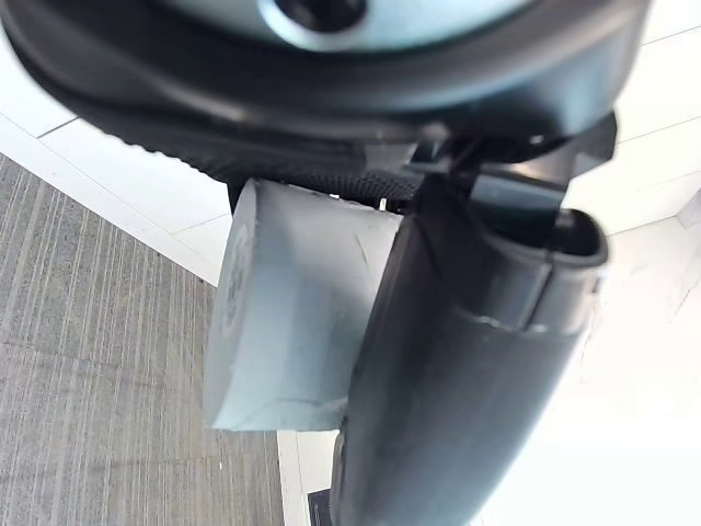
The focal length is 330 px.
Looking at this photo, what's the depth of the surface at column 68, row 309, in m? Around 0.859m.
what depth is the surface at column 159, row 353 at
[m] Its depth is about 1.095m.
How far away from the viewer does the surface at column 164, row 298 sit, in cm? Close to 119.6cm.
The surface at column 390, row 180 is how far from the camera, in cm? 7.8cm.
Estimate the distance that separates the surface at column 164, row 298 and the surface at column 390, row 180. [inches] Just about 52.5in.
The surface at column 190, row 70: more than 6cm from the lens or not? Nope
